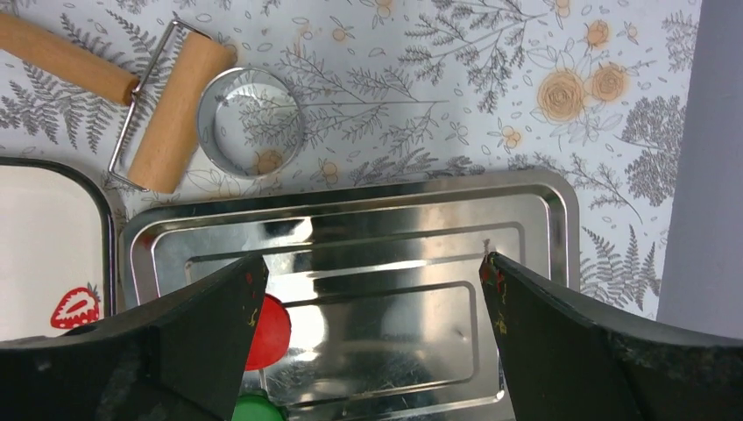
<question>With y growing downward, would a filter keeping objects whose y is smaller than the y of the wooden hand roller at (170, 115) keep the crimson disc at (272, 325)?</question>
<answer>No.</answer>
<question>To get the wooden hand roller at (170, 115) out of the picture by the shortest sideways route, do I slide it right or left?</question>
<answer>Left.</answer>
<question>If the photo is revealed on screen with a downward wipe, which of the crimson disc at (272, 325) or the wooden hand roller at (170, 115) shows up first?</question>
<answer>The wooden hand roller.</answer>
